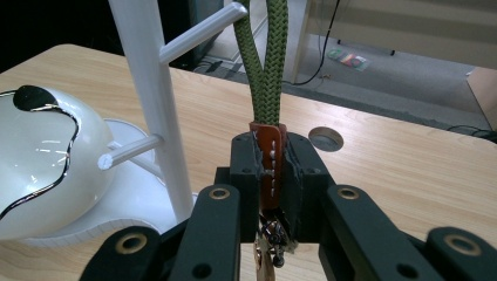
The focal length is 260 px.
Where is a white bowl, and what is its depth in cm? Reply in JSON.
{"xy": [55, 137], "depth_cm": 25.9}
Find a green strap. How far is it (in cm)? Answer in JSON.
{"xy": [264, 79], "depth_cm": 9.3}
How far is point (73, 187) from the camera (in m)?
0.20
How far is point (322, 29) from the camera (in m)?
1.33
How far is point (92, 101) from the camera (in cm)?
39.6
